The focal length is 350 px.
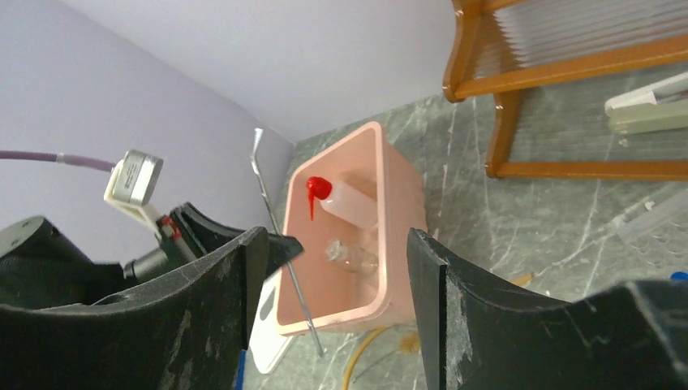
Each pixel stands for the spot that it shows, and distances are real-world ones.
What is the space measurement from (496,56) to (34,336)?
1.532ft

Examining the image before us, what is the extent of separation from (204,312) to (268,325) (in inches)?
28.37

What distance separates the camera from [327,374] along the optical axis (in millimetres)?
592

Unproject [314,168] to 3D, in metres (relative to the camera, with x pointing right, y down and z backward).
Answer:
(-0.064, -0.044, -0.626)

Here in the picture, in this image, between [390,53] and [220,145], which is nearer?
[390,53]

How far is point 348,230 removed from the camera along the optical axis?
0.673 meters

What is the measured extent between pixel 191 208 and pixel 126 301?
0.836 ft

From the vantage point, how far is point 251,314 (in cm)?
12.7

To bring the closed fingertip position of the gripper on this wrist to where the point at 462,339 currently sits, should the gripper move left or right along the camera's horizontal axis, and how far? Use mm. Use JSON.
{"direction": "right", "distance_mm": 31}

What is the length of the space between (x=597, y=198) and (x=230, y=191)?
2.479ft

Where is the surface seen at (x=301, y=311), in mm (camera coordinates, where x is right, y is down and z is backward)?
(-73, 177, -527)

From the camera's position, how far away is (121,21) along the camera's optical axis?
27.98 inches

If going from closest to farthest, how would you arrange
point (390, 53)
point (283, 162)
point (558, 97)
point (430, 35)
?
1. point (558, 97)
2. point (430, 35)
3. point (390, 53)
4. point (283, 162)

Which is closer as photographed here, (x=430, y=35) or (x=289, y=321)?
(x=289, y=321)

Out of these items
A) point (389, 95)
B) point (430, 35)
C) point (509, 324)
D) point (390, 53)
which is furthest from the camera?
point (389, 95)

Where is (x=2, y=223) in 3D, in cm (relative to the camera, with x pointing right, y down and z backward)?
(-59.1, 5.0, -59.1)

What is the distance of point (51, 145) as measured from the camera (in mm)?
647

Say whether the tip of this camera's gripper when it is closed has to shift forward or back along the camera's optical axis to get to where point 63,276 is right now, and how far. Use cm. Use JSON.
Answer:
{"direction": "forward", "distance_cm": 10.7}

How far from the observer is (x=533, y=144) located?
1.625 feet

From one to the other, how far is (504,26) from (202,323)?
472 mm

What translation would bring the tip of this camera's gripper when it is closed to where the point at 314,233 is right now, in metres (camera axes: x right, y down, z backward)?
(-0.057, 0.051, -0.467)

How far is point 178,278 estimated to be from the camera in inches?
3.58

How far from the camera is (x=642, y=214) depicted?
374 mm

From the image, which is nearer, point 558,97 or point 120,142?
point 558,97

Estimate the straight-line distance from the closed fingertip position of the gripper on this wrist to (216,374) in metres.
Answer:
0.070

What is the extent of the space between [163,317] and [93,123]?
2.645 feet

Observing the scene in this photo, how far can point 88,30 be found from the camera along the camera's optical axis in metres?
0.709
